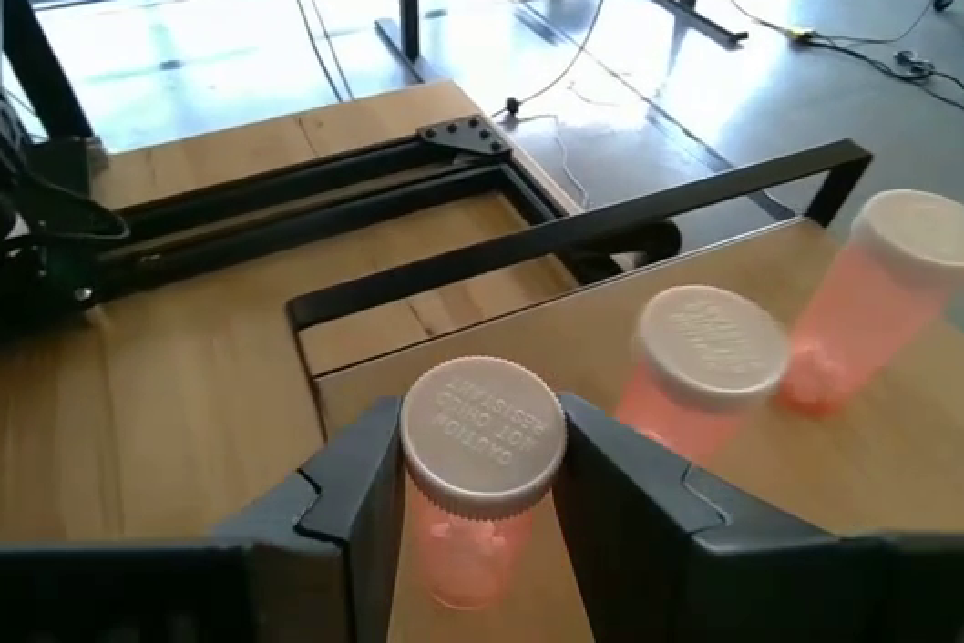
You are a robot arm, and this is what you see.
Tell which is farther away: the cap at (932,239) or the small translucent pink medicine bottle at (482,418).
1: the small translucent pink medicine bottle
2: the cap
Answer: 2: the cap
Kindly provide the distance between the small translucent pink medicine bottle at (482,418) and the cap at (932,239).
1: 113 mm
2: 62 mm
Answer: 1: 113 mm
Give your best guess for how wide the small translucent pink medicine bottle at (482,418) is.
Answer: 20 mm
